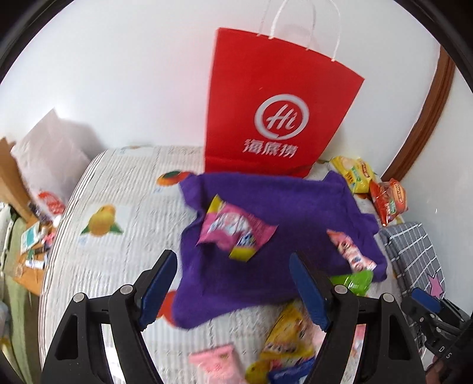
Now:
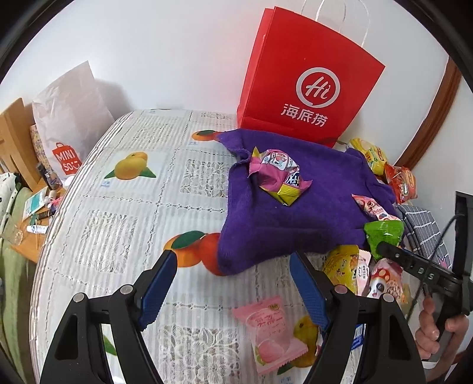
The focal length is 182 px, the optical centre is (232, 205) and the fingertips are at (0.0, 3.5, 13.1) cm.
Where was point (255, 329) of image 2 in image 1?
[205, 373]
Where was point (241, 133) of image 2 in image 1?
[202, 179]
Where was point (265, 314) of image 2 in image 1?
[215, 362]
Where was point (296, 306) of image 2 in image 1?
[248, 353]
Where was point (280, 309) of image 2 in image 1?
[229, 358]
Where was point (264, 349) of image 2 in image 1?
out of view
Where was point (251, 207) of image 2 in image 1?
[203, 270]
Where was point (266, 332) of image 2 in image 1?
[215, 376]
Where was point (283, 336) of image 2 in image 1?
[232, 380]
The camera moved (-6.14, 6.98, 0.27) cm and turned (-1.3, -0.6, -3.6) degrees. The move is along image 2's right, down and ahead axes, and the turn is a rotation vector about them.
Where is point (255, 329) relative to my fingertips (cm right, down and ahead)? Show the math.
Match in image 1: (205, 373)
Lens distortion: too large to triangulate
Depth by eye ~ 13.7 cm
Right of the camera ~ 2.0 cm
Down from the camera ~ 11.3 cm
Offset = (right, down, depth) - fingertips = (2.0, 11.3, 13.7) - (0.0, 3.5, 13.1) = (2.0, 7.8, 0.6) cm
If I closed now, would that point be between the fingertips? no
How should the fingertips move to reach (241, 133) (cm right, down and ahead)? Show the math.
Match in image 1: (202, 179)
Lens distortion: too large to triangulate
Depth by eye ~ 30.0 cm
Right of the camera ~ 1.5 cm
Down from the camera ~ -12.5 cm
Offset = (right, down, depth) - fingertips = (1.5, -12.5, 30.0) - (0.0, 3.5, 13.1) = (1.5, -16.0, 16.9) cm
If I closed now, would that point be between the fingertips? no
